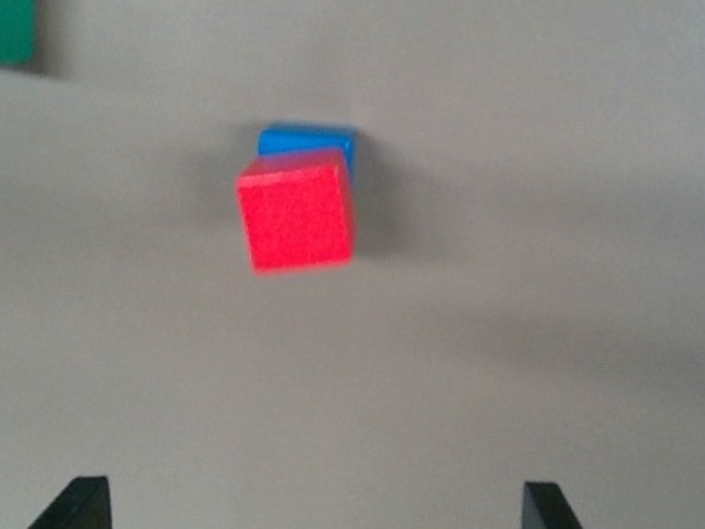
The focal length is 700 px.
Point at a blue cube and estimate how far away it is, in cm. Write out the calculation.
Position in the image: (286, 138)
Opposite edges: (262, 130), (353, 154)
Size in pixels = √((353 - 262)² + (154 - 130)²) = 94 px
True size ≈ 5.2 cm
Distance from the camera = focal length × true size / size in pixels = 700 × 5.2 / 94 = 38.7 cm
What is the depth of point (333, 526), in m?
0.50
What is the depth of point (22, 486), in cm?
51.0
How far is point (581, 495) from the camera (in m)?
0.48
